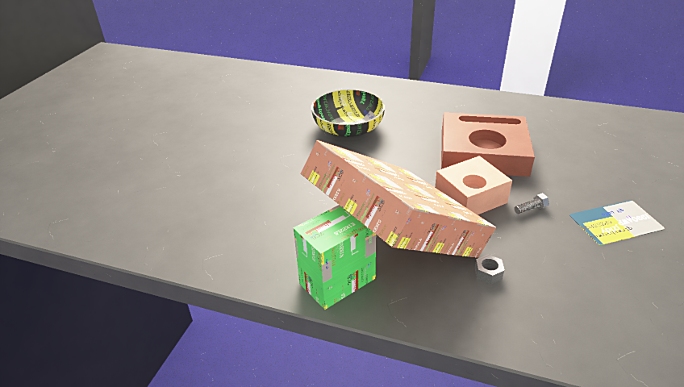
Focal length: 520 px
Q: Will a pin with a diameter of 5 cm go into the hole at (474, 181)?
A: no
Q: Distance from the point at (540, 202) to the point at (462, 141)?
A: ~13 cm
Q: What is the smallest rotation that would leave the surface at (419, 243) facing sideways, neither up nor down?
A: ~0 degrees
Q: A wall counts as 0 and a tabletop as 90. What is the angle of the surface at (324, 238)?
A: ~90 degrees
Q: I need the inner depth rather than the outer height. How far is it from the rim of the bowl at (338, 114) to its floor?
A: ~3 cm
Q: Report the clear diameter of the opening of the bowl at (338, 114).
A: ~10 cm
